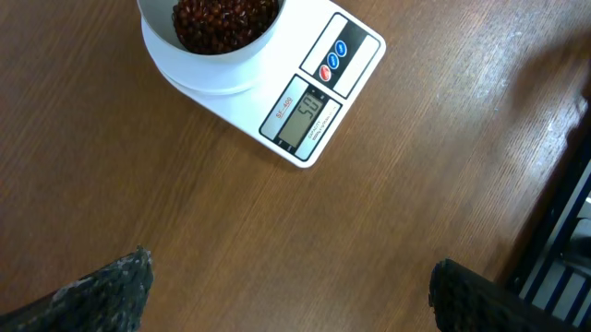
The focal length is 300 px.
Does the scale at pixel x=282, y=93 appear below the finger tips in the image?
No.
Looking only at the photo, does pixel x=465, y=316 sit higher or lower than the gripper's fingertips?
Lower.
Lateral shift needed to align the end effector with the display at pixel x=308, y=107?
Right: 0.5 inches.
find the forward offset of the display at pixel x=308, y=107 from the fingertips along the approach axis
About 8.5 inches.
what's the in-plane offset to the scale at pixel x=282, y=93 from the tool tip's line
Left: 0.5 inches, up: 0.3 inches.
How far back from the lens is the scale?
About 11.4 inches.
